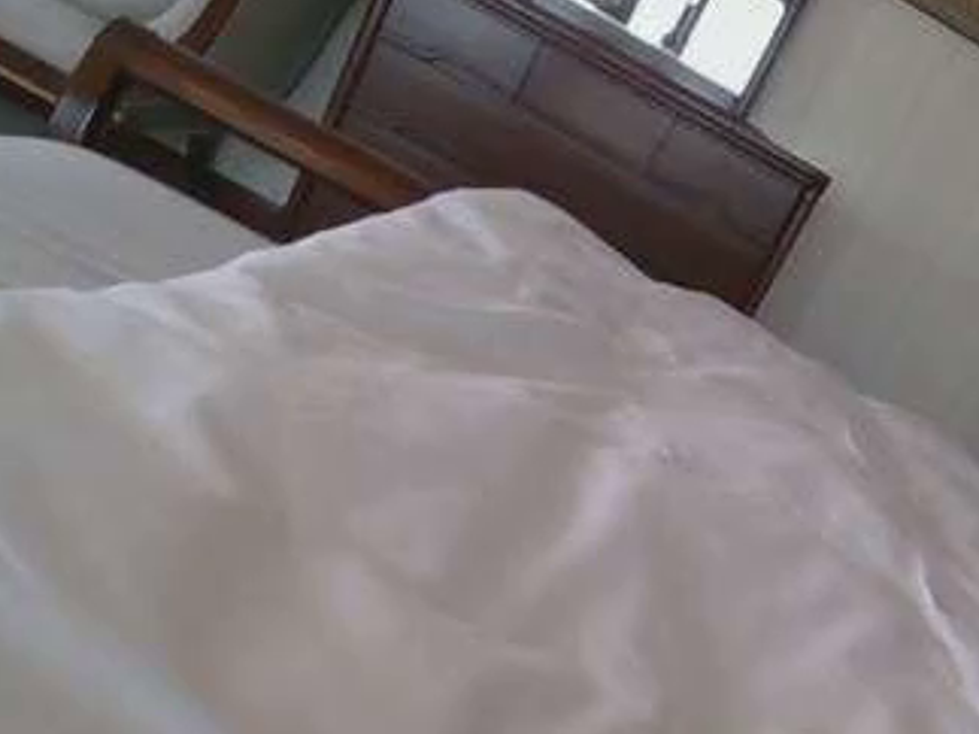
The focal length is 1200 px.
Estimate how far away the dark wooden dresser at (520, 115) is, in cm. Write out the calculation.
Real span ≈ 113.1 cm
Edges: (360, 30), (784, 255)
Span in the image = √((784 - 360)² + (255 - 30)²) = 480 px
Distance from the camera = focal length · real span / span in the image = 1200 · 113.1 / 480 = 282.8 cm
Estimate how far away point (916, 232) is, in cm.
340.8
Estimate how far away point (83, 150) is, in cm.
138.7
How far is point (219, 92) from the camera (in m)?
1.448
